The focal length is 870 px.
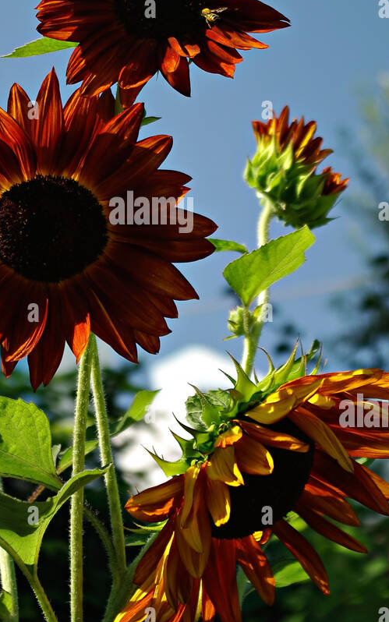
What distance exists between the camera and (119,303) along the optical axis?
441 millimetres

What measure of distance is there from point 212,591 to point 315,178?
0.25 metres

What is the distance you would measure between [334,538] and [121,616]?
0.11 meters

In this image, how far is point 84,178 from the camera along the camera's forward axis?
0.43 meters

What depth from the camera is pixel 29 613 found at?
3.50ft

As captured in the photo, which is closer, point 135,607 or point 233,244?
point 135,607

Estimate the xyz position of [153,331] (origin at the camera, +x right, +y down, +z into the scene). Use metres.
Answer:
(-0.02, 0.01, 0.43)

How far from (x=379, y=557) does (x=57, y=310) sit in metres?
1.40

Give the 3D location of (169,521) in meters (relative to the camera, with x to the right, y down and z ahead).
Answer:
(-0.01, 0.10, 0.43)

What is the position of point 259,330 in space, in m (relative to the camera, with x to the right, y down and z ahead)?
(0.04, 0.01, 0.50)

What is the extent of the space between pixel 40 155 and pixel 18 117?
0.02m

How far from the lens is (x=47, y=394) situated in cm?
141

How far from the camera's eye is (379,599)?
1.21 meters

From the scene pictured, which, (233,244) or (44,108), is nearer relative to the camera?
(44,108)

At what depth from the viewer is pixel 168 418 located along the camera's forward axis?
1.51m

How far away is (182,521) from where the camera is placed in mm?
411

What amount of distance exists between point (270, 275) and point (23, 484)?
74 cm

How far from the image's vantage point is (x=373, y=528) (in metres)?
1.63

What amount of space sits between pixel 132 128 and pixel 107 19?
3.6 inches

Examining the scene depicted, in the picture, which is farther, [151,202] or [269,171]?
[269,171]

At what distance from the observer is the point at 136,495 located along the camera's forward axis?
16.5 inches
